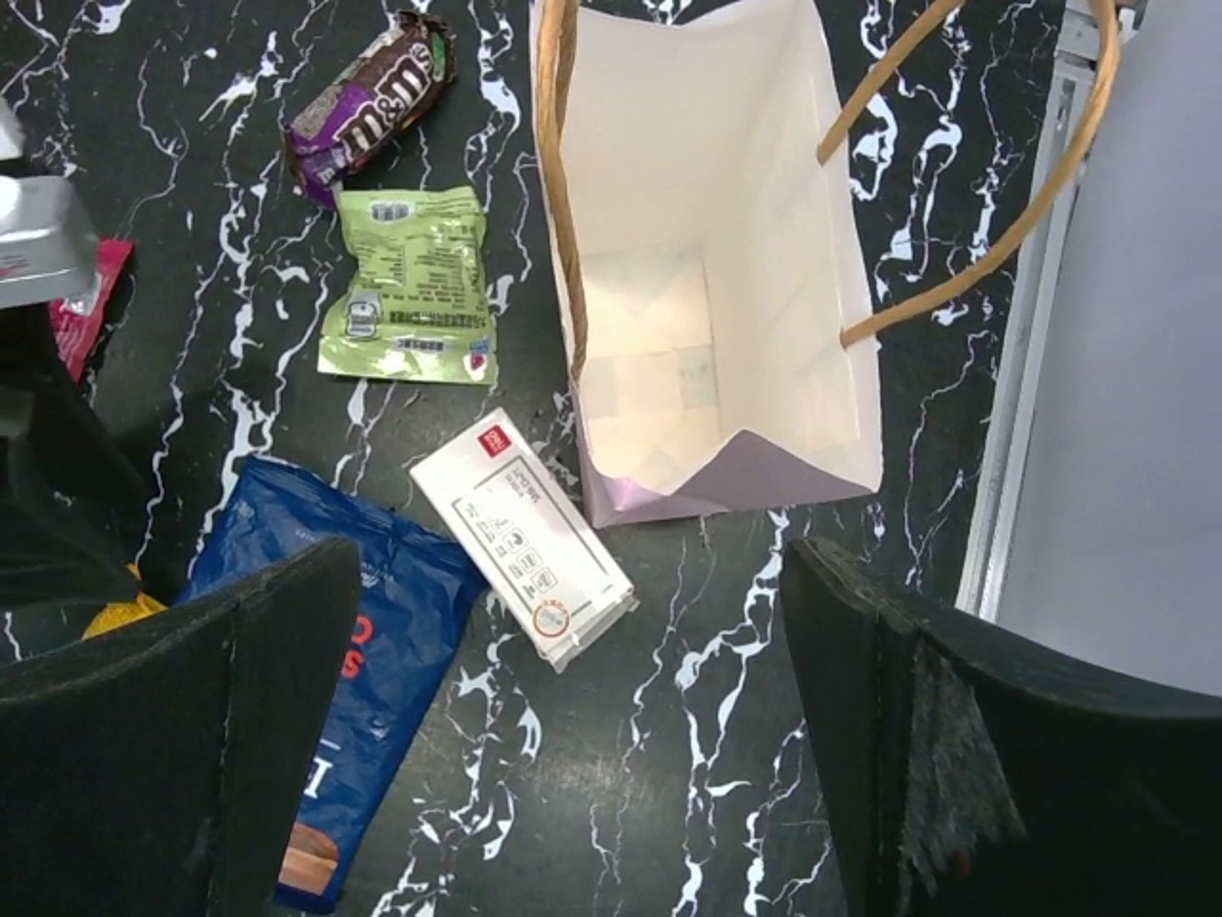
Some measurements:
Find the true width of the white box at (485, 478). Give it in centimeters. Use a full sentence.
Answer:
A gripper closing on the white box at (485, 478) needs an opening of about 5.3 centimetres.
Let me know the length of the white box at (485, 478). Give it in centimeters. Use a full sentence.
Answer:
The longest measurement of the white box at (485, 478) is around 11.7 centimetres.
Estimate how far from the lens the green packet at (413, 319) is. Give it in centimeters. Use a full sentence.
Answer:
The estimated depth of the green packet at (413, 319) from the camera is 38.8 centimetres.
What is the depth value of the purple packet at (392, 85)? Give it in centimeters. Use a full sentence.
Answer:
From the viewpoint of this photo, the purple packet at (392, 85) is 37.7 centimetres away.
